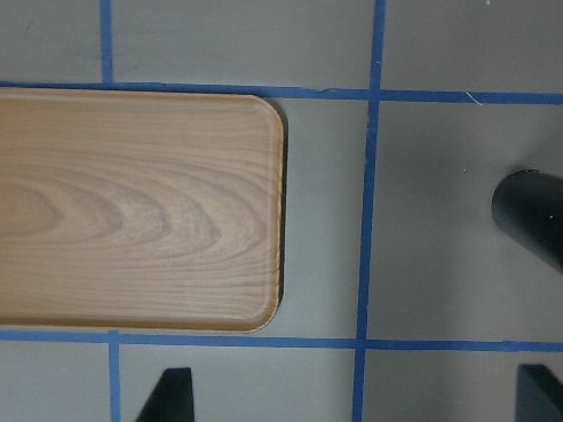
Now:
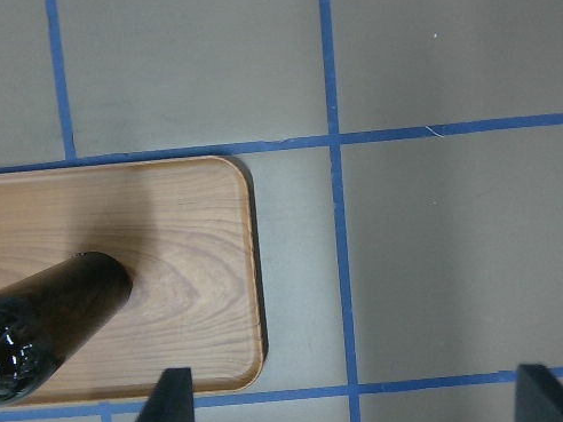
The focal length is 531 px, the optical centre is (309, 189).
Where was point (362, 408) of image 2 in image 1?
[367, 363]
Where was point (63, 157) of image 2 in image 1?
[99, 79]
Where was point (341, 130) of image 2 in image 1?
[382, 86]
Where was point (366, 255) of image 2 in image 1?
[391, 214]
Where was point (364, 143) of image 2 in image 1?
[403, 102]
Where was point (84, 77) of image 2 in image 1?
[130, 0]
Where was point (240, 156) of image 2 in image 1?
[278, 100]
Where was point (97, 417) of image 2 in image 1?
[105, 346]
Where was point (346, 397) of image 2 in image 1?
[353, 350]
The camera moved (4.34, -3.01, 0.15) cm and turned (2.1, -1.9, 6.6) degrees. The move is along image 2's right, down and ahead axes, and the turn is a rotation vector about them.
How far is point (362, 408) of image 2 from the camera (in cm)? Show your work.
In image 1: (367, 363)
Lens distortion: small
With the camera's turn undone = (367, 363) rotated by (-2.1, 1.9, -6.6) degrees = (407, 377)
Disparity in x = 407 - 362 = 45 px
Pixels from centre = 407 - 309 = 98 px
Depth = (focal length × move right - pixels from centre × move ahead) / disparity = (531 × 4.34 - 98 × 0.15) / 45 = (2304.54 - 14.7) / 45 = 2289.84 / 45 = 50.9 cm
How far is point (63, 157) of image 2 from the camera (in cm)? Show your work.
In image 1: (99, 79)
Lens distortion: small
With the camera's turn undone = (99, 79) rotated by (-2.1, 1.9, -6.6) degrees = (110, 124)
Disparity in x = 110 - 63 = 47 px
Pixels from centre = 110 - 309 = -199 px
Depth = (focal length × move right - pixels from centre × move ahead) / disparity = (531 × 4.34 - (-199) × 0.15) / 47 = (2304.54 - (-29.85)) / 47 = 2334.39 / 47 = 49.7 cm
